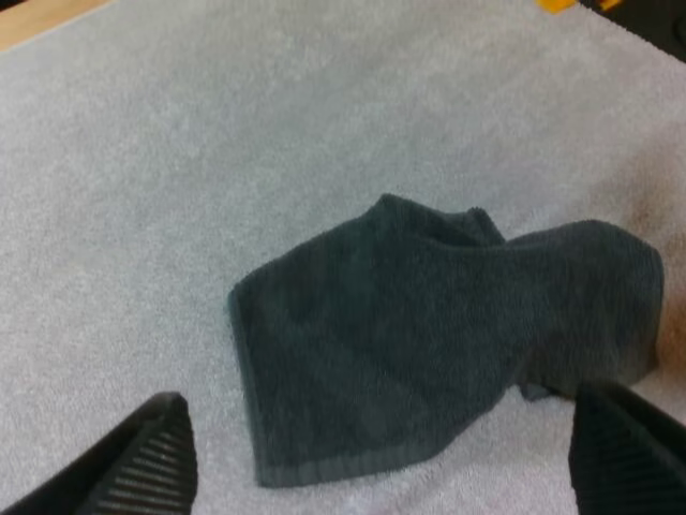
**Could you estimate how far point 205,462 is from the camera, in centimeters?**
Depth: 38.5 cm.

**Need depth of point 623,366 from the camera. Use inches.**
Estimated at 16.3 in.

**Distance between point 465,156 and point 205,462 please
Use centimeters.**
Just about 30.9 cm.

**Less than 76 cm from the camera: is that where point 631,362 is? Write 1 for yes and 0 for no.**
1

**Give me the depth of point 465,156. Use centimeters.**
It's about 53.3 cm away.

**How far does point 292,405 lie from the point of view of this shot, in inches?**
16.0 in, roughly.

